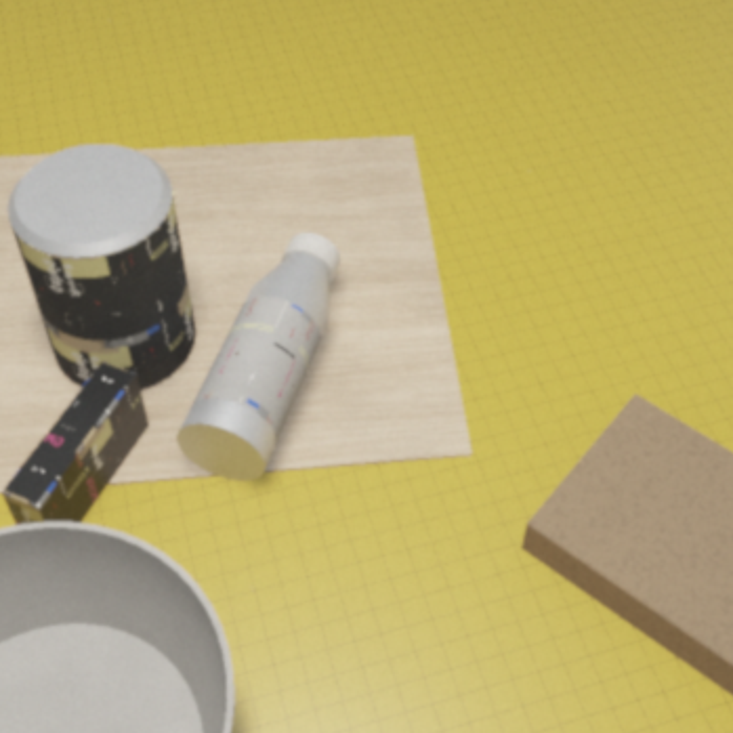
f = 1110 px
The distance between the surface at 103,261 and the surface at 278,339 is 3.7 in.
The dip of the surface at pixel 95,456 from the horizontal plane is 90°.
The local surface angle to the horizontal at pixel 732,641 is 0°.
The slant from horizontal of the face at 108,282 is 90°.
